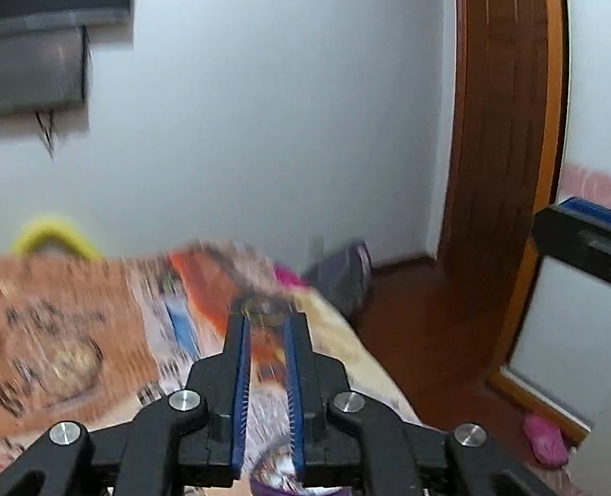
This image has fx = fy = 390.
What's the distance from my viewpoint to the surface at <312, 201>?
Options: 14.44 m | 3.68 m | 7.29 m | 1.85 m
=> 1.85 m
Between the surface at <370, 457> and the surface at <448, 136>, how far is it?
Options: 7.79 m | 3.46 m | 5.19 m | 2.31 m
=> 2.31 m
depth from camera for the surface at <464, 47>
Options: 0.96 m | 1.85 m
=> 1.85 m
What's the distance to the surface at <291, 39> from the camera position?
Options: 1.51 m | 2.78 m
=> 1.51 m
How far does the surface at <489, 194> lie from the point of view of this shot?
Options: 1.94 m | 3.89 m | 0.97 m
=> 1.94 m
What is the depth value of the surface at <370, 457>?
Options: 0.23 m | 0.07 m | 0.12 m
=> 0.07 m
farther from camera: the surface at <448, 136> or the surface at <126, 116>?
Options: the surface at <448, 136> | the surface at <126, 116>
=> the surface at <448, 136>
